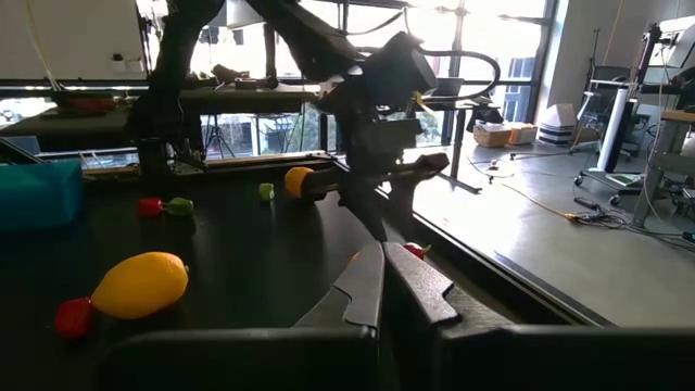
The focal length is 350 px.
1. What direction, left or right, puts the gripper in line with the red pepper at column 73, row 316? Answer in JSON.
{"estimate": "left"}
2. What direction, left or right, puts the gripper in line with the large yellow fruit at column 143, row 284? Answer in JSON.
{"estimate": "left"}
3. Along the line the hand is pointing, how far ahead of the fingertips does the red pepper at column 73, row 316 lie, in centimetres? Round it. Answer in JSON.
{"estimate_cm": 15}
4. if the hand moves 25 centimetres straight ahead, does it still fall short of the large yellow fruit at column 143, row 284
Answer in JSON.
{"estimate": false}
